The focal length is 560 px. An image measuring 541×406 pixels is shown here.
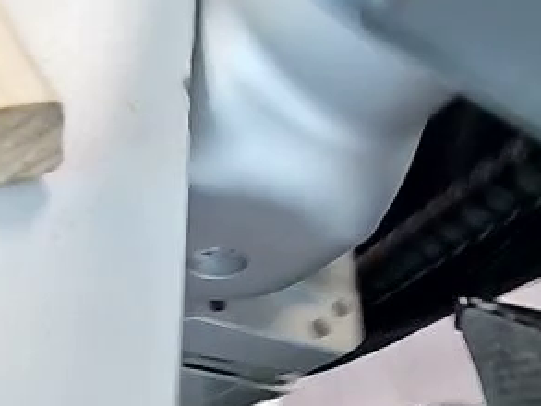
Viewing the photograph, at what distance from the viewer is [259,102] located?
0.162 m

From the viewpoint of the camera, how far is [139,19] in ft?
0.508

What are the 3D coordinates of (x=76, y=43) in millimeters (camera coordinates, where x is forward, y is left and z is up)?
(138, 48, 40)

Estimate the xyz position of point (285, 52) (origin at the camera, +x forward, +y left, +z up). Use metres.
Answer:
(0.154, -0.003, 0.039)

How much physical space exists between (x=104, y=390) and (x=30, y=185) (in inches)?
1.81

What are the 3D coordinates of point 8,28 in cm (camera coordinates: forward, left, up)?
(10.6, 5.1, 3.4)

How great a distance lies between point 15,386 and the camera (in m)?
0.093

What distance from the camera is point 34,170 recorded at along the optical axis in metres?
0.110

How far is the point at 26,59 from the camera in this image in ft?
0.340

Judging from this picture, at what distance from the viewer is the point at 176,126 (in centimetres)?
14.4

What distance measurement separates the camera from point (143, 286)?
0.382 feet

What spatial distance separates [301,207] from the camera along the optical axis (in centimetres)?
18.2

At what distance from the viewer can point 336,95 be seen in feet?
0.519
